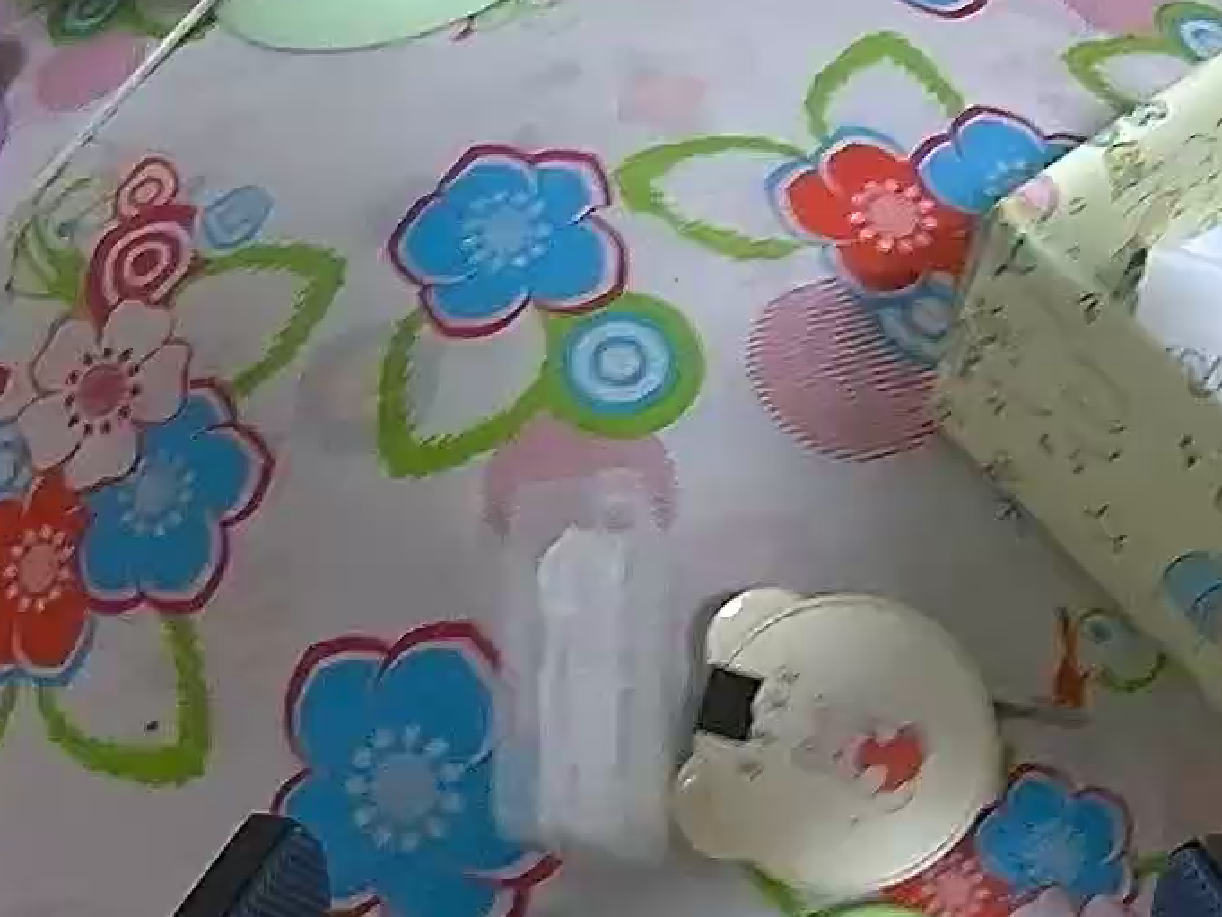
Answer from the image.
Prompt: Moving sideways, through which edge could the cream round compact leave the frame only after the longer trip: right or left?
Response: left

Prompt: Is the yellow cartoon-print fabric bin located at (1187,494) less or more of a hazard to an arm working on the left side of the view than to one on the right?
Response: less

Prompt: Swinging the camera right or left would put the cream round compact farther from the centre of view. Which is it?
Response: left

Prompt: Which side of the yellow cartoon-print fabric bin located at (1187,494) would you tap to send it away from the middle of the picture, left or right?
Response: left

